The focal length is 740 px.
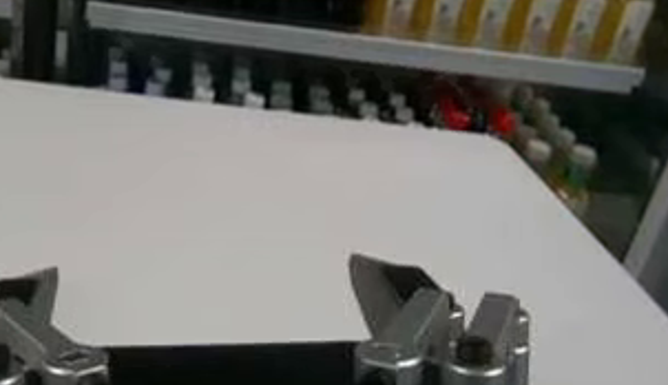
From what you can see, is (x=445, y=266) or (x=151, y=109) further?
(x=151, y=109)

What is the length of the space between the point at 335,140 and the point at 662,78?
0.783 m

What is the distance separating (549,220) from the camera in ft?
1.955

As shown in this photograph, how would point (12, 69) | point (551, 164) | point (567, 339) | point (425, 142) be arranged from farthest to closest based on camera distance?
point (551, 164)
point (12, 69)
point (425, 142)
point (567, 339)

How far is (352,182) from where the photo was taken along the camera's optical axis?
0.576 metres

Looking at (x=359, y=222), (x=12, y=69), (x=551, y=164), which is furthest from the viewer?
(x=551, y=164)

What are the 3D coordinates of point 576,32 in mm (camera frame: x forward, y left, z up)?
(1221, -372, 255)

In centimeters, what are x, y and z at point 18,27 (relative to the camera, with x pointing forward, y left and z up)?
(97.0, 44.7, 23.3)

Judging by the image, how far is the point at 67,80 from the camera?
102.0 cm

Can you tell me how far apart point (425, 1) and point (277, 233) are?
76.6cm

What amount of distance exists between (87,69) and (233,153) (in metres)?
0.637

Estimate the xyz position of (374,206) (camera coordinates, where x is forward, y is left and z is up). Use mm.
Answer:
(550, -27, -9)

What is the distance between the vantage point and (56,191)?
18.40 inches

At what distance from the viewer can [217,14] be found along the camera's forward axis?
1.094 metres

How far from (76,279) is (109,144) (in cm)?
16.3

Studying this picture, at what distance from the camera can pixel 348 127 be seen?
65.8 centimetres

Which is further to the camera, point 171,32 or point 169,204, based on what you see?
point 171,32

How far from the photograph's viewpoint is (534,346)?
457 mm

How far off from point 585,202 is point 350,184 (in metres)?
0.855

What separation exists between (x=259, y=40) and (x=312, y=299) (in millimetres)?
746

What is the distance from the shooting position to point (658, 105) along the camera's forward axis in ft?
4.040

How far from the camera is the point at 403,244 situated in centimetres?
51.7

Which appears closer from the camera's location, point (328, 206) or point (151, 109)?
point (328, 206)
